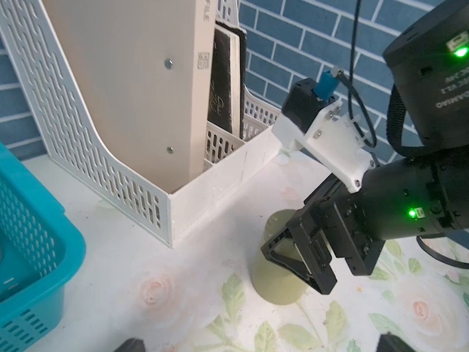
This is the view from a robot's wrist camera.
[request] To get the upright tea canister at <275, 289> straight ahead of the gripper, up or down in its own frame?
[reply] Down
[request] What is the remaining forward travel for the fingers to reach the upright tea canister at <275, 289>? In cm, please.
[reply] 15.0 cm
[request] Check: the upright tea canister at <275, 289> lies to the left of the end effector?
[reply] No
